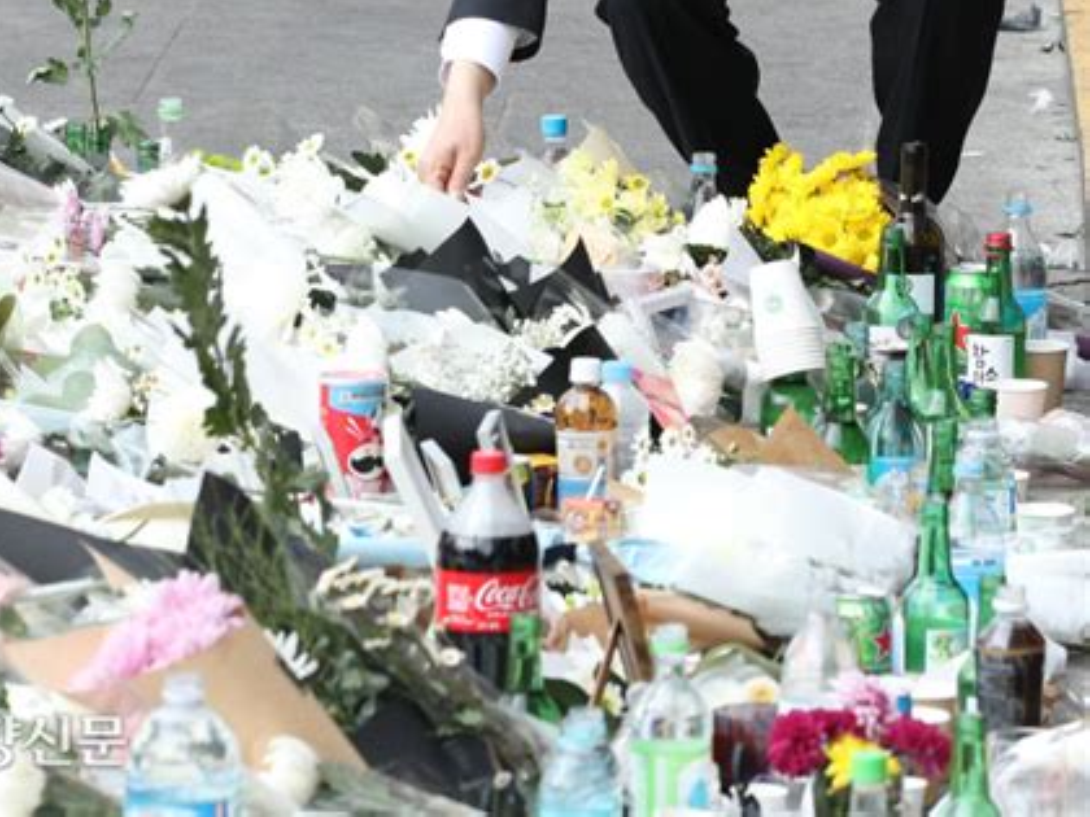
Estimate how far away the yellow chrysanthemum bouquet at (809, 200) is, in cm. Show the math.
Edges: (745, 212), (889, 212)
Physical size ≈ 20.4 cm
Size in the image = 889 - 745 = 144 px
Focal length ≈ 8330 px
Depth = focal length * physical size / size in the image = 8330 * 20.4 / 144 = 1180.1 cm
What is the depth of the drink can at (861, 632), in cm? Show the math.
Edges: (862, 589), (866, 674)
Physical size ≈ 9.2 cm
Size in the image = sqrt((866 - 862)^2 + (674 - 589)^2) = 85 px
Depth = focal length * physical size / size in the image = 8330 * 9.2 / 85 = 901.6 cm
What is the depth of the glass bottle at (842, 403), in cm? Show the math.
Edges: (833, 341), (850, 466)
Physical size ≈ 15.9 cm
Size in the image = sqrt((850 - 833)^2 + (466 - 341)^2) = 126 px
Depth = focal length * physical size / size in the image = 8330 * 15.9 / 126 = 1051.2 cm
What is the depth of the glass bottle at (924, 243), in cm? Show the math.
Edges: (907, 144), (935, 322)
Physical size ≈ 24.7 cm
Size in the image = sqrt((935 - 907)^2 + (322 - 144)^2) = 180 px
Depth = focal length * physical size / size in the image = 8330 * 24.7 / 180 = 1143.1 cm
